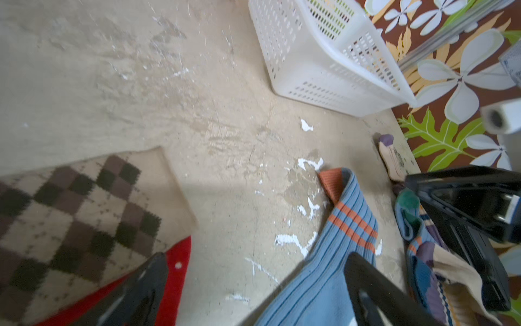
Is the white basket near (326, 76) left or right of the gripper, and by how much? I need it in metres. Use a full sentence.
To be in line with the white basket near (326, 76), the fingertips should slide 0.087m right.
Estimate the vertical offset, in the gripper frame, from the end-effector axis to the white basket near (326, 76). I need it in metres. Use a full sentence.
The gripper's vertical error to the white basket near (326, 76), expressed in its own frame, is 0.072m up.
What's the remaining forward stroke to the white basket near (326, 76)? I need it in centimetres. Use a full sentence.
Along where the gripper points, the separation between its tips and the white basket near (326, 76) is 19.3cm.
